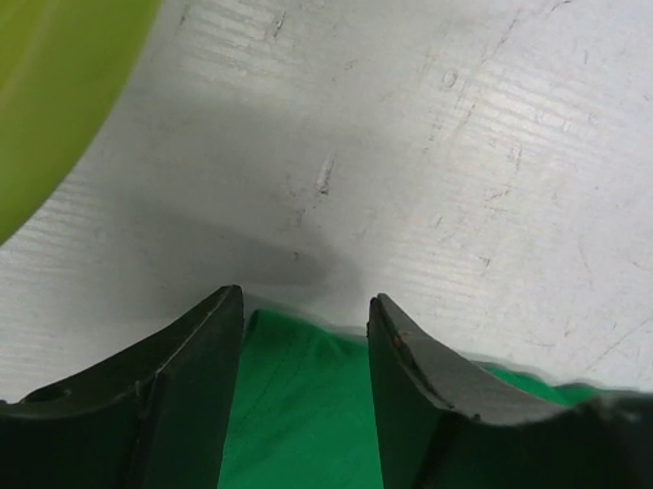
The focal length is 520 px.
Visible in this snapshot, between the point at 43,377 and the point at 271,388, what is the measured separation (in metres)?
0.07

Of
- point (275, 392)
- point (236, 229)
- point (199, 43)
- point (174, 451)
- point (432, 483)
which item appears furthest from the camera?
point (275, 392)

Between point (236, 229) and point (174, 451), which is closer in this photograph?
point (174, 451)

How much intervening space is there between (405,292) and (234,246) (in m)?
0.06

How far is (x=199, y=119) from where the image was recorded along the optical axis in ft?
0.42

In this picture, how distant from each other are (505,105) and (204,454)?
125mm

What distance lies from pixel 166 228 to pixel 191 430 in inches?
2.29

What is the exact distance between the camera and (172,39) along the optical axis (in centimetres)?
11.8

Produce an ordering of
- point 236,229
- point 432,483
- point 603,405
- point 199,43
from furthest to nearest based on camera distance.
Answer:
point 236,229 > point 199,43 > point 432,483 > point 603,405

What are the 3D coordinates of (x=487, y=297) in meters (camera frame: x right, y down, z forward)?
(0.057, 0.019, 0.183)

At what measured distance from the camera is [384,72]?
0.450 feet

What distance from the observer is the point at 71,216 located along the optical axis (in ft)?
0.42

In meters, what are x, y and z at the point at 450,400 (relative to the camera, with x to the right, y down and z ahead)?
(0.018, 0.022, 0.073)

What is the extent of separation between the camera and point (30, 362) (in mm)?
140

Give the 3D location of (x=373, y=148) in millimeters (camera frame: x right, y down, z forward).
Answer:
(13, -27, 145)

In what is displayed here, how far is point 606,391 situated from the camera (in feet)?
0.75

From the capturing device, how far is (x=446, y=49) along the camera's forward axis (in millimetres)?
140

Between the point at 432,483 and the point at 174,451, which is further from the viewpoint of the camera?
the point at 174,451

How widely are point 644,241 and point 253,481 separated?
172 millimetres

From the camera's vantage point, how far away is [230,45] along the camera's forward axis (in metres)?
0.12

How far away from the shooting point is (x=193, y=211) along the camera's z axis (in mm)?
137

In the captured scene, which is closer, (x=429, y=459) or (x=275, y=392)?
(x=429, y=459)

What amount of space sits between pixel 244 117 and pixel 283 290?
0.05m
